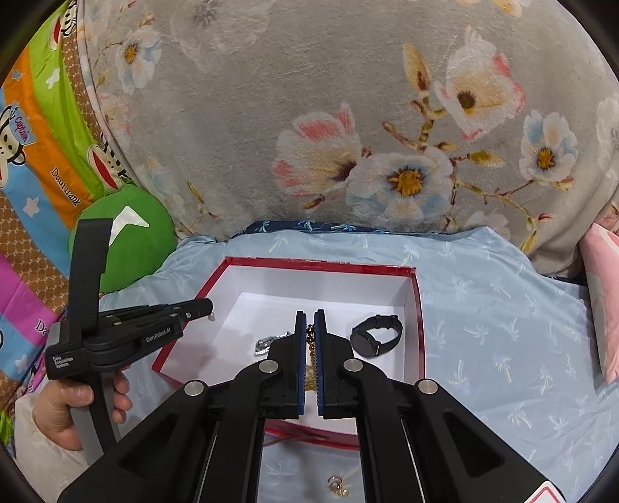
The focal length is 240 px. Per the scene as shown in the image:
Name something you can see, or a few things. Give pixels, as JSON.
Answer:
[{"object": "gold necklace", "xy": [310, 340]}]

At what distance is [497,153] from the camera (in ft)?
0.98

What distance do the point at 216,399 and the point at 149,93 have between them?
571 mm

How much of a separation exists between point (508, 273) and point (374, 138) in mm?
372

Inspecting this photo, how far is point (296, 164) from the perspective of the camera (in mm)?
425

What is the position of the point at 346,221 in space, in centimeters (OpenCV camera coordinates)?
(7.7, -8.5, 52.0)

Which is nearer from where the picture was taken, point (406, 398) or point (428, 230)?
point (406, 398)

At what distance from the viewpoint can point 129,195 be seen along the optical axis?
1.774 ft

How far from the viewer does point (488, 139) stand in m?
0.29

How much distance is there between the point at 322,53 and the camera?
25.6cm

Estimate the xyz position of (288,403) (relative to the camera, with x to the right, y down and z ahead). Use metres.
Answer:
(-0.007, 0.045, 0.066)

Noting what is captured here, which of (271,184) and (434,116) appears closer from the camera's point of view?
(434,116)

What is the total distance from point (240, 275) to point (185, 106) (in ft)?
1.18

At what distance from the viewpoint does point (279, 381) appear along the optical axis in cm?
7.5

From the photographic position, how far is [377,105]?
1.020 ft

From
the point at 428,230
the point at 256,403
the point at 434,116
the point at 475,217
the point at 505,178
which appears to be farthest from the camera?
the point at 428,230

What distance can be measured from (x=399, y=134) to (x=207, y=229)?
1.728 ft

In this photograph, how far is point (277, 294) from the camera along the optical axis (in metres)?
0.44
